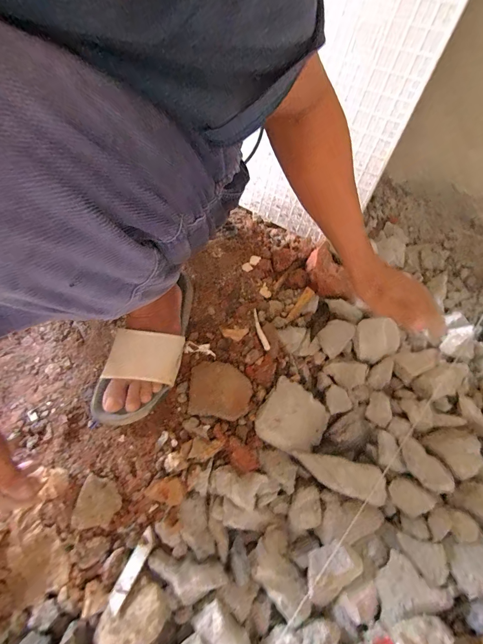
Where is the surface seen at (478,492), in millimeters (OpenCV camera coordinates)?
(310, 224, 397)

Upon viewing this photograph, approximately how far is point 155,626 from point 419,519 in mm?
337

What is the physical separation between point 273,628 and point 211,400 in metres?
0.270

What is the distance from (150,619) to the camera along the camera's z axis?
1.093 ft

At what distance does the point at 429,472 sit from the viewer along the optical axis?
1.277ft

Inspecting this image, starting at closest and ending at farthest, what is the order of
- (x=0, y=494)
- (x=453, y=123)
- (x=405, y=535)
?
(x=0, y=494)
(x=405, y=535)
(x=453, y=123)

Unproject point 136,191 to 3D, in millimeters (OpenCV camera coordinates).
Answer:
(-60, -74, 172)

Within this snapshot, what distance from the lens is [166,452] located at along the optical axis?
0.415 meters

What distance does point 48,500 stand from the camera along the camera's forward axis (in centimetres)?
39.6

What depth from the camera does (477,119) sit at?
0.501 metres

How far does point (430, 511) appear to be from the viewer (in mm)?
384

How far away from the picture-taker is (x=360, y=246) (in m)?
0.378

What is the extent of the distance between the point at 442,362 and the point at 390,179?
0.405 metres

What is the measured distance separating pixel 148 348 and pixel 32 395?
0.206 m

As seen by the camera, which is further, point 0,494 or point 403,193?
point 403,193

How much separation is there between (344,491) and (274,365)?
0.192m

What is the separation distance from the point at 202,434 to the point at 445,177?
2.120 ft

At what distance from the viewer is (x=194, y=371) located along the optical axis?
47.0 cm

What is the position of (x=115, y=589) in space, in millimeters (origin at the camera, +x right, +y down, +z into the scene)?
(-149, 314, 355)

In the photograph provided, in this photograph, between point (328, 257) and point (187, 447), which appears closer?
point (187, 447)

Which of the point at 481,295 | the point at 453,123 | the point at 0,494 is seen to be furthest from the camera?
the point at 481,295

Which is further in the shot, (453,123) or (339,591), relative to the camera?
(453,123)

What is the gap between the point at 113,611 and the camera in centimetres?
34.4
